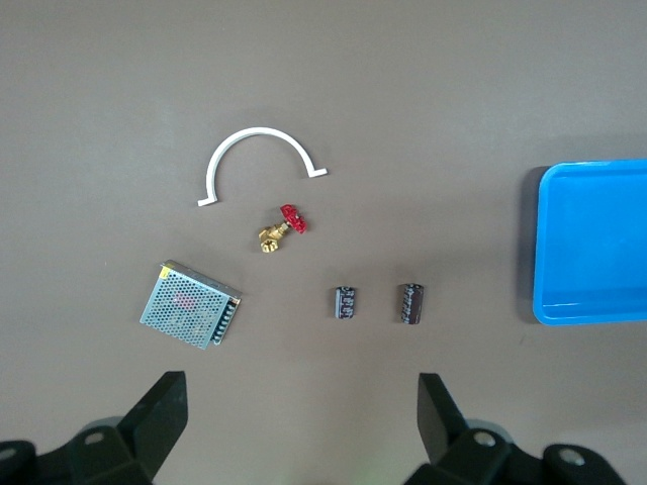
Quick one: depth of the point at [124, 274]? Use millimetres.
Depth: 624 mm.

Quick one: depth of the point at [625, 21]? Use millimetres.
Depth: 597 mm.

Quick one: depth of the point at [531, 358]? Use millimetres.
Depth: 684 mm.

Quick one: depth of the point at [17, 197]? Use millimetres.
Depth: 596 mm.

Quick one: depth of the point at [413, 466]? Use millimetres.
Depth: 709 mm.

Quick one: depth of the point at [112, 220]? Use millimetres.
Depth: 609 mm.

